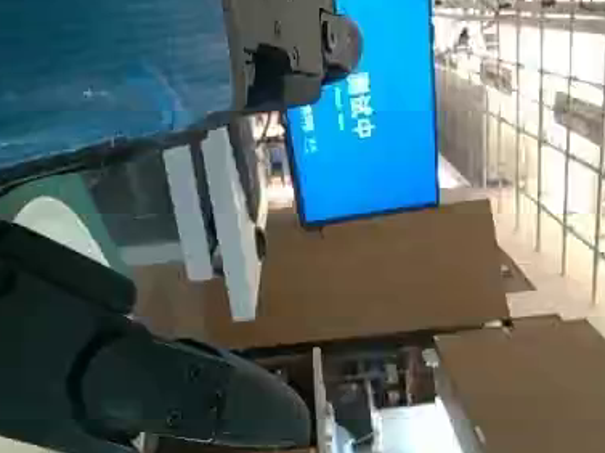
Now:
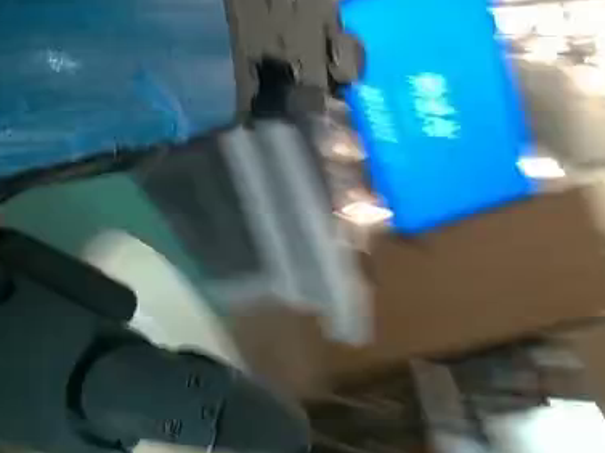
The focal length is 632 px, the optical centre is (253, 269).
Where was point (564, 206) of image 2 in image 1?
[471, 219]
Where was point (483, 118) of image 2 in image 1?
[408, 126]
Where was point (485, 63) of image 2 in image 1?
[419, 71]
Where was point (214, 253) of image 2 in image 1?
[129, 218]
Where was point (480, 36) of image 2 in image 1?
[419, 44]
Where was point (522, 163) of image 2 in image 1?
[439, 173]
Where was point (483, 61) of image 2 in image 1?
[418, 69]
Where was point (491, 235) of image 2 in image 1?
[398, 237]
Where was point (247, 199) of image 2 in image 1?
[170, 170]
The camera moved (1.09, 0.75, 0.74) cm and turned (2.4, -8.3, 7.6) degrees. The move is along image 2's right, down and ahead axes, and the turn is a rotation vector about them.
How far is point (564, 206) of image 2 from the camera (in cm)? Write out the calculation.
Same point in image 1: (471, 219)
Lens distortion: small
With the camera's turn undone = (471, 219) rotated by (-2.4, 8.3, -7.6) degrees = (571, 207)
Shift in x = 571 − 564 = 7 px, too small to triangulate
Depth ≈ 342.7 cm
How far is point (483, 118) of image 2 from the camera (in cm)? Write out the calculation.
Same point in image 1: (408, 126)
Lens distortion: small
With the camera's turn undone = (408, 126) rotated by (-2.4, 8.3, -7.6) degrees = (487, 122)
Shift in x = 487 − 483 = 4 px, too small to triangulate
Depth ≈ 135.8 cm
